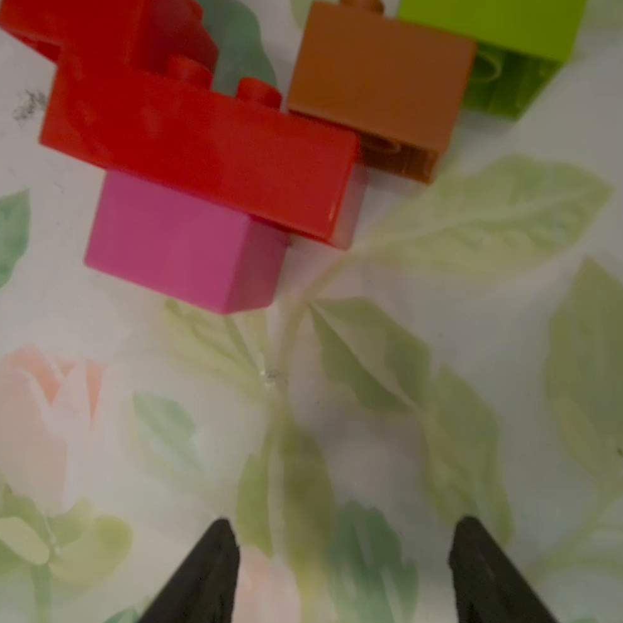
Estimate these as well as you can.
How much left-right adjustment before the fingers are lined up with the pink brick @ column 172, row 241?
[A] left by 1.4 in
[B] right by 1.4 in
A
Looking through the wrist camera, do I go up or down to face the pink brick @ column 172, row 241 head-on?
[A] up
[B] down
A
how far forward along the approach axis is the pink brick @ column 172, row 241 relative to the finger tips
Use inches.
0.7 in.
